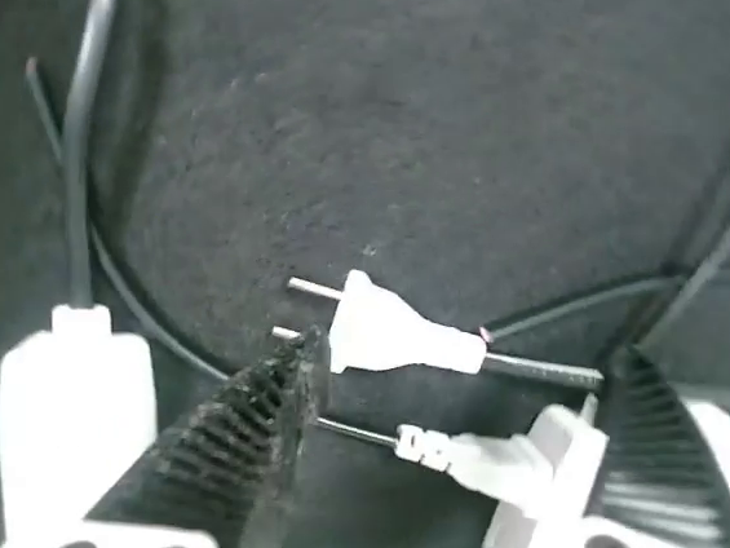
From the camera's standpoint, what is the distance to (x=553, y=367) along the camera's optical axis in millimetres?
162

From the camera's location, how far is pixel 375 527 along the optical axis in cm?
16.9

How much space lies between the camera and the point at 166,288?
0.14 m

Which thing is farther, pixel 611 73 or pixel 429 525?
pixel 429 525

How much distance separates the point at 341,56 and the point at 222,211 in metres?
0.04

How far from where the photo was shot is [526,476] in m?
0.15

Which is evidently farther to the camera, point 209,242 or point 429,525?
point 429,525

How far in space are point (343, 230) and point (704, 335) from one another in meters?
0.11

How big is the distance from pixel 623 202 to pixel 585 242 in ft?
0.05

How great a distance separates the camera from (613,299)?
0.526ft

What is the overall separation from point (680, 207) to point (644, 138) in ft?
0.07

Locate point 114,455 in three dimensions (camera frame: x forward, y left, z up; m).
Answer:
(0.135, 0.057, -0.041)

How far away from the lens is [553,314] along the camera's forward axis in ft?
0.52

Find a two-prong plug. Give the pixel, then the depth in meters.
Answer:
(397, 336), 0.153 meters

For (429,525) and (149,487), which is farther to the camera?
(429,525)

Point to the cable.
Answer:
(547, 375)

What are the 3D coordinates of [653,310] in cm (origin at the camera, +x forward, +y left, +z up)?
(16.3, -8.0, -1.0)

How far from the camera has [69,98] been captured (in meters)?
0.13

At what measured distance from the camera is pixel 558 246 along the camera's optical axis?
15.4cm
